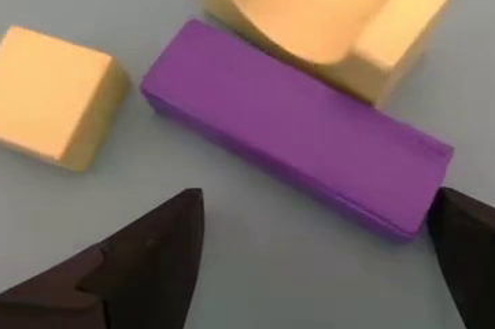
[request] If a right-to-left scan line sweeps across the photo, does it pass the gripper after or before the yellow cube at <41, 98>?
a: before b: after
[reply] a
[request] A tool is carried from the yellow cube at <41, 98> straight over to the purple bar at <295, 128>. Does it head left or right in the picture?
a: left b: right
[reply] b
